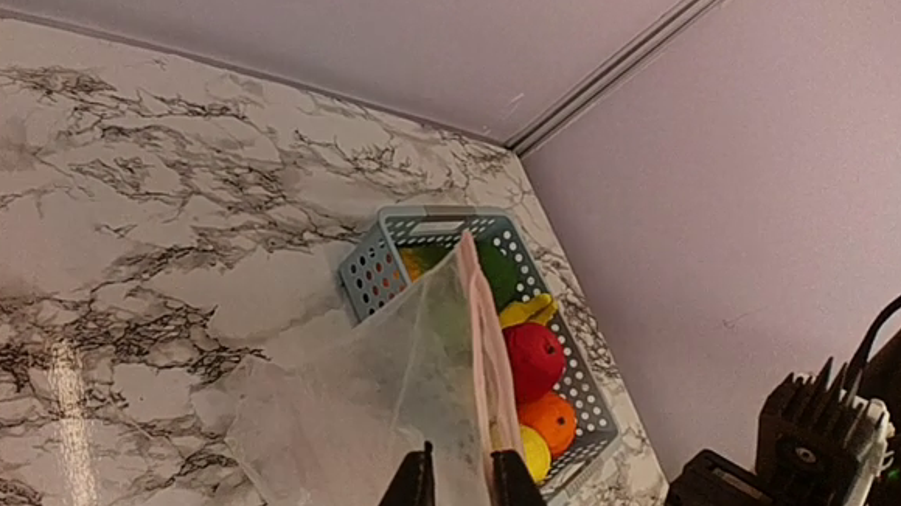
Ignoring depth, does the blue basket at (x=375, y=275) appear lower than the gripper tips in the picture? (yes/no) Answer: no
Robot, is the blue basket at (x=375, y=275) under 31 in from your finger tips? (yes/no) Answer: yes
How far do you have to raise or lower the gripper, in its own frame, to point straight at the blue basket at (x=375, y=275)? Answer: 6.2 in down
